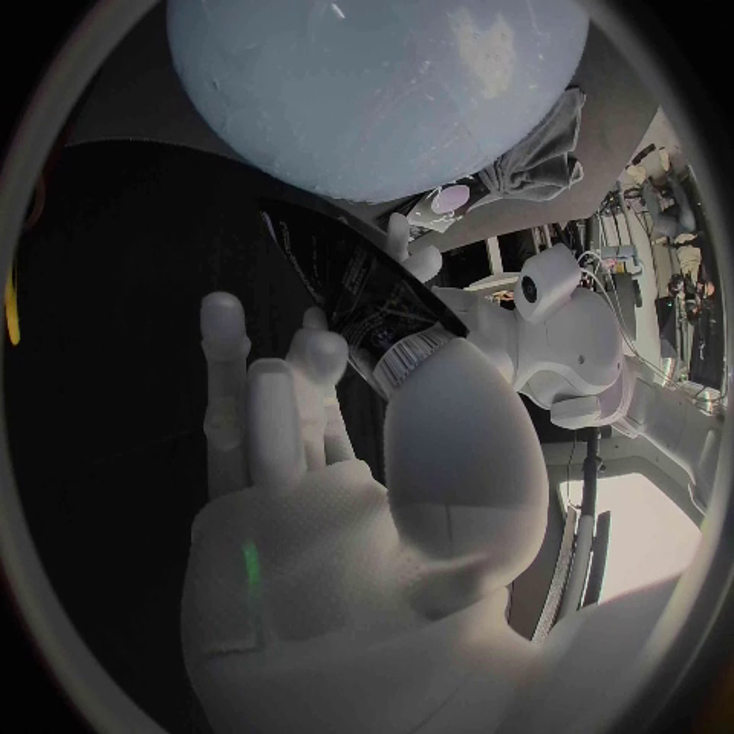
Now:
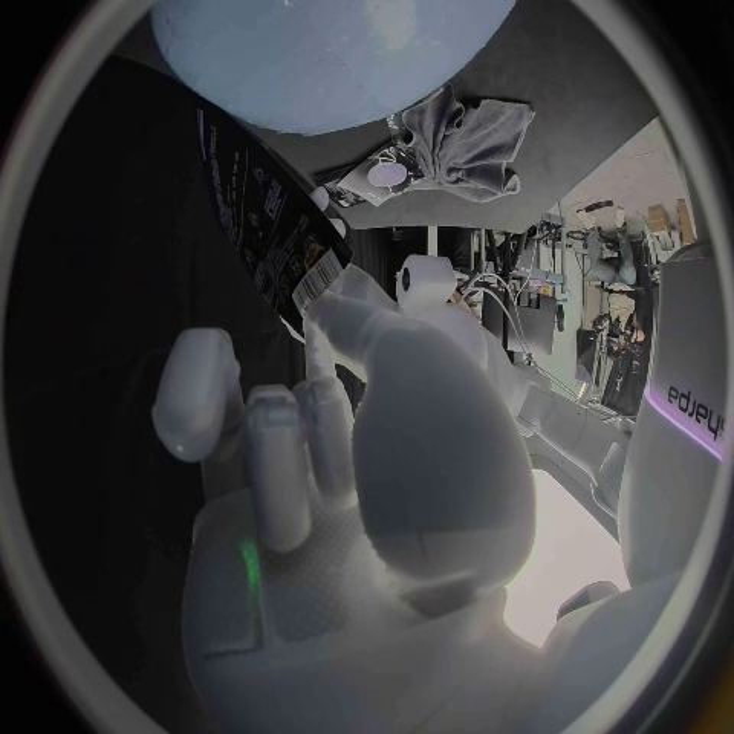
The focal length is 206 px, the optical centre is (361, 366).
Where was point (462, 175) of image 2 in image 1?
[526, 177]
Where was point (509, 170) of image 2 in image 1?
[572, 159]
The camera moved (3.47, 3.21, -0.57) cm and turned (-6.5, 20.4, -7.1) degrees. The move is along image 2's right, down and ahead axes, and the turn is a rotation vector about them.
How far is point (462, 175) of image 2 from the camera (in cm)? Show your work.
Same point in image 1: (526, 177)
Lens distortion: too large to triangulate
Depth by eye ≈ 31.1 cm
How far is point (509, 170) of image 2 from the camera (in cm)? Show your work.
Same point in image 1: (572, 159)
Lens distortion: too large to triangulate
Depth by eye ≈ 26.7 cm
